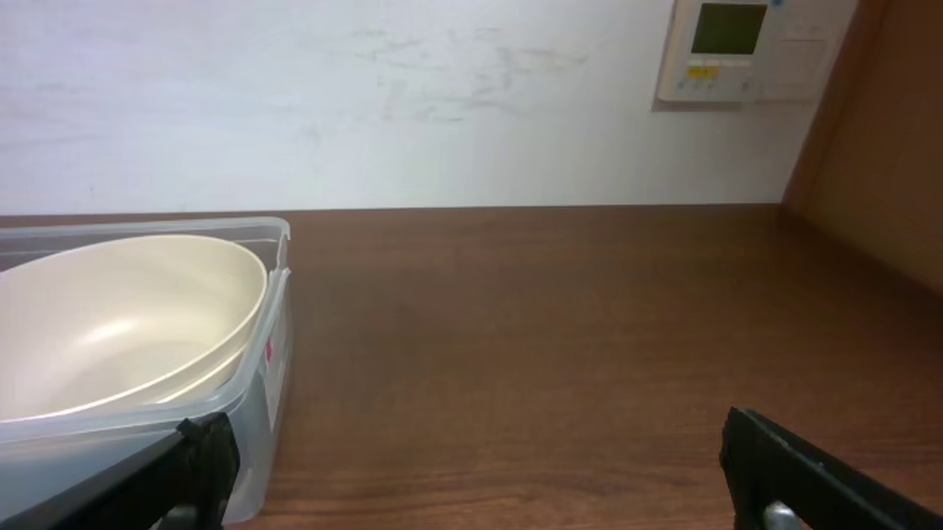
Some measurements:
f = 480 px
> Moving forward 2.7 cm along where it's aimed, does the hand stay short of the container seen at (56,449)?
Yes.
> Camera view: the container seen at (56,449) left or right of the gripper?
left
